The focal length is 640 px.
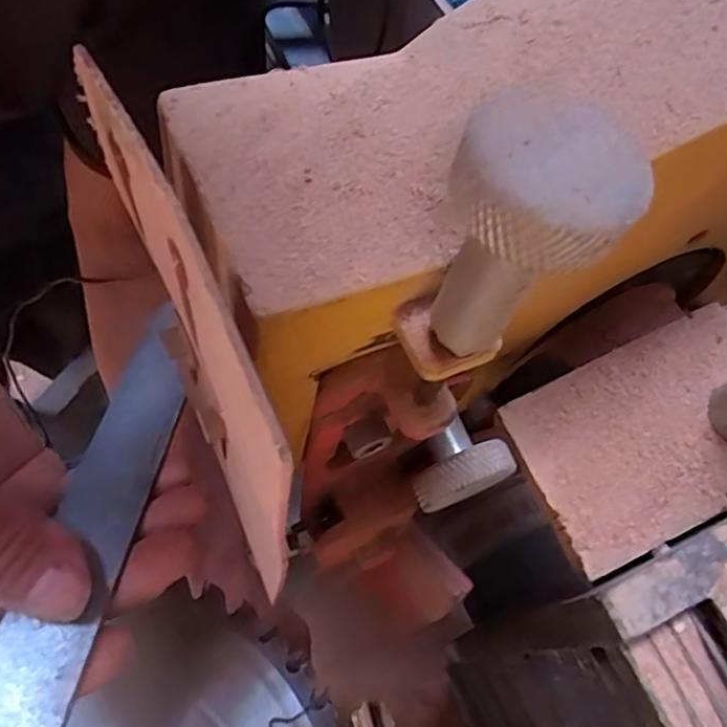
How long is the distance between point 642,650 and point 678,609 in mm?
14

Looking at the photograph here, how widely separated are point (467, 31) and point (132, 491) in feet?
0.631

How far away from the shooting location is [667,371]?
0.618 feet

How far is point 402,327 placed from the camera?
13.7 centimetres

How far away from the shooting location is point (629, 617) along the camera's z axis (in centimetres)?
16.0

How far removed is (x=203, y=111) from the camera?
0.138 m

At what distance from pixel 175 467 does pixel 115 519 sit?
0.087 feet

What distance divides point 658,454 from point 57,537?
191 mm

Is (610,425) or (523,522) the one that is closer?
(610,425)

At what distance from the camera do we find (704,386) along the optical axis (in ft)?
0.614

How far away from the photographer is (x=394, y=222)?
0.131m

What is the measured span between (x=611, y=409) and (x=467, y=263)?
100 mm

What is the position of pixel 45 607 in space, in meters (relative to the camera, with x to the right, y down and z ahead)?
(-0.098, 0.075, 0.211)

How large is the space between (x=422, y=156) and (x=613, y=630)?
126 mm

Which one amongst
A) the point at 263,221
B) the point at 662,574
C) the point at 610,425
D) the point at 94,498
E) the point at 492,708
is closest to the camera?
the point at 263,221

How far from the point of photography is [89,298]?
14.15 inches

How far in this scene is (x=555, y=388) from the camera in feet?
0.643

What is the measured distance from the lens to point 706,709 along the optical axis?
0.516 feet

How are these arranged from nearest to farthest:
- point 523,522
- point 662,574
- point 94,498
1. point 662,574
2. point 94,498
3. point 523,522

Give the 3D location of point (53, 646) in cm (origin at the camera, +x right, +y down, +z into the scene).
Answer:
(-9.8, 8.9, 21.5)

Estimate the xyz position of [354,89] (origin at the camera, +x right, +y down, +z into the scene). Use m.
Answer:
(-0.002, -0.064, 0.148)

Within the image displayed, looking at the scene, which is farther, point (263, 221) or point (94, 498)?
point (94, 498)

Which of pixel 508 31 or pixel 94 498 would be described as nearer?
pixel 508 31
